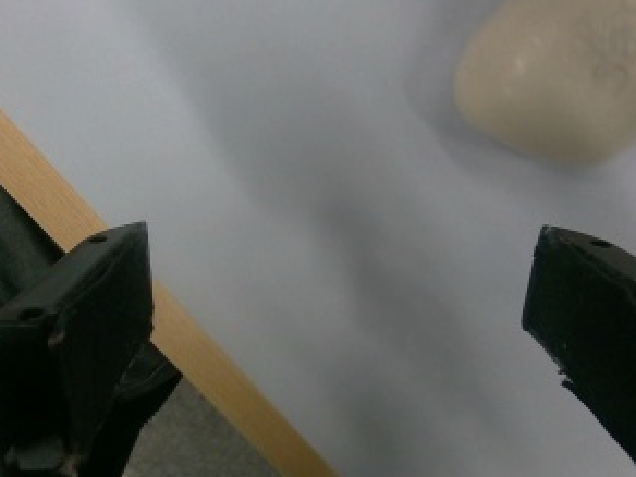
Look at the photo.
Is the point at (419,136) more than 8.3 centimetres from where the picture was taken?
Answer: Yes
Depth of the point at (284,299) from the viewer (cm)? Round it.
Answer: 17 centimetres
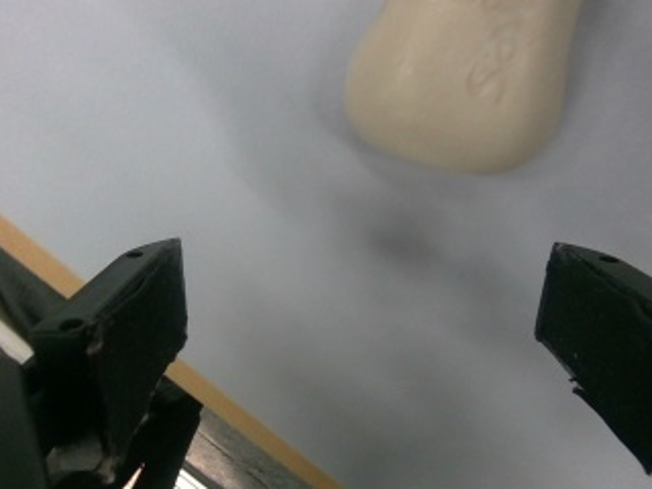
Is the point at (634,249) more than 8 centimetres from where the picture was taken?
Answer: Yes
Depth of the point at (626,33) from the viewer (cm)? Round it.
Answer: 12 centimetres
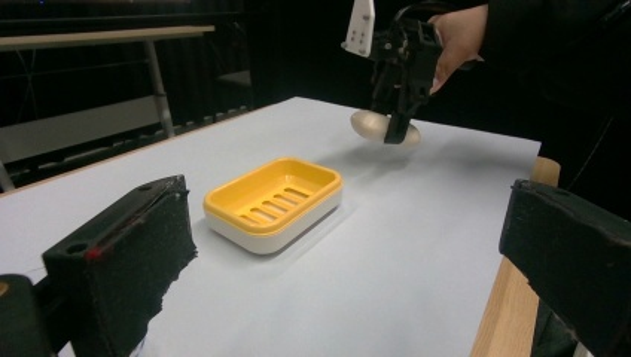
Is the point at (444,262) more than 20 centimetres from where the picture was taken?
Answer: Yes
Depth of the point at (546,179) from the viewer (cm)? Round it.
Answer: 42 centimetres
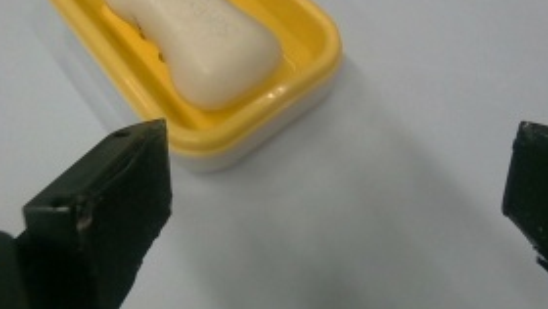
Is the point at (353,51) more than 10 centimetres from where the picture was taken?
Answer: Yes
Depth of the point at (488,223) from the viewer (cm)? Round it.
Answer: 19 centimetres
